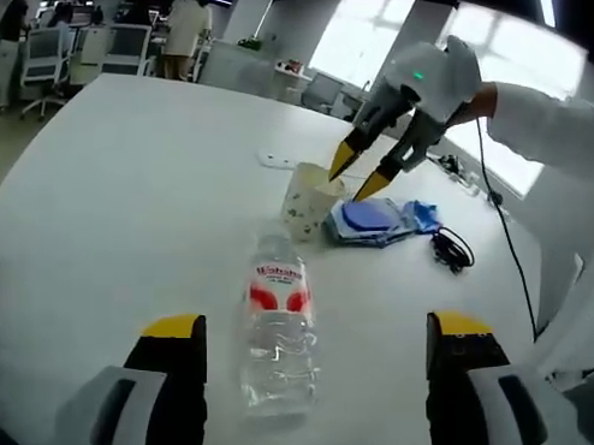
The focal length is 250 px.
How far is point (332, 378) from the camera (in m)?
0.180
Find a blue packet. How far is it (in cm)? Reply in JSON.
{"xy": [372, 218], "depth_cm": 42.7}
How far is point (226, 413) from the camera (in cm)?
12.3
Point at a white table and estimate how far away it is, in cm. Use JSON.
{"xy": [117, 185], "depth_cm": 24.4}
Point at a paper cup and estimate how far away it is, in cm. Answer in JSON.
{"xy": [309, 199], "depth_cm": 28.4}
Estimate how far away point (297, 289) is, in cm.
18.1
